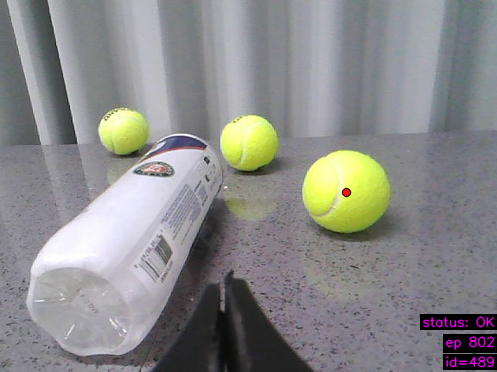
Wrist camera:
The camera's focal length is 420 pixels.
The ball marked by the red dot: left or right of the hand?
Looks like right.

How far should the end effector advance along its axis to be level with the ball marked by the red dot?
0.198 meters ahead.

